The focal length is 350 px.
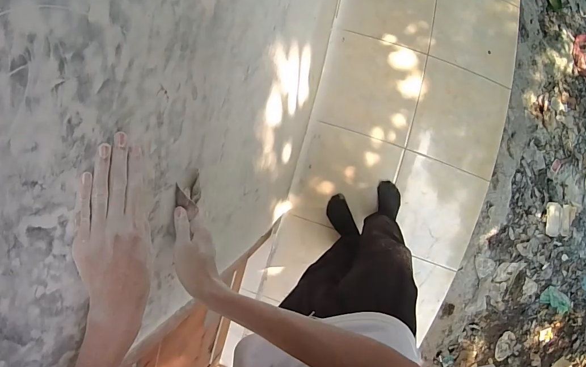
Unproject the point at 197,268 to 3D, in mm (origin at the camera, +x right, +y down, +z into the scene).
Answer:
(-121, 109, 423)

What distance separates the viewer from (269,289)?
5.003 ft

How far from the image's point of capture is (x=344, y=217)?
4.614 ft

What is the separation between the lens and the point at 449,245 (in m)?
1.37

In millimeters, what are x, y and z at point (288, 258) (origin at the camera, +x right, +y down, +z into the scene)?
(-16, 324, 1496)

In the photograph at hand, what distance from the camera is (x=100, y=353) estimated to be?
263mm

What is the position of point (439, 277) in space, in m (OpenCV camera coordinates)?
(0.645, 0.385, 1.377)

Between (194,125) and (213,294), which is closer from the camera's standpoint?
(213,294)

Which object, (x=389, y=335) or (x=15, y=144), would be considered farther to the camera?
(x=389, y=335)

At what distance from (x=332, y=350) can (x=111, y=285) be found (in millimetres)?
252

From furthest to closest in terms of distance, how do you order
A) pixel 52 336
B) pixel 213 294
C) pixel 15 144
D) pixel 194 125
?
pixel 194 125 > pixel 213 294 > pixel 52 336 > pixel 15 144

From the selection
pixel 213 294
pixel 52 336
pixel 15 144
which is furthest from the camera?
pixel 213 294

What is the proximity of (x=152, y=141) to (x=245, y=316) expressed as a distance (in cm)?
23.7

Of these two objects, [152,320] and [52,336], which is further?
[152,320]

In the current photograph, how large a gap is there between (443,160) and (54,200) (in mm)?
1376

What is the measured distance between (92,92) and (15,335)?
0.23 meters

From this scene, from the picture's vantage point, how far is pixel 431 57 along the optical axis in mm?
1329

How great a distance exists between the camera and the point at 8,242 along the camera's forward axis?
196mm

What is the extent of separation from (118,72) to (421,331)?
5.216 ft

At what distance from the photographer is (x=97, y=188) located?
281 mm

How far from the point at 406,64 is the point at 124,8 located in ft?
4.23

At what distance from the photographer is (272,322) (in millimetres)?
396

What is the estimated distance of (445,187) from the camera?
1352 millimetres
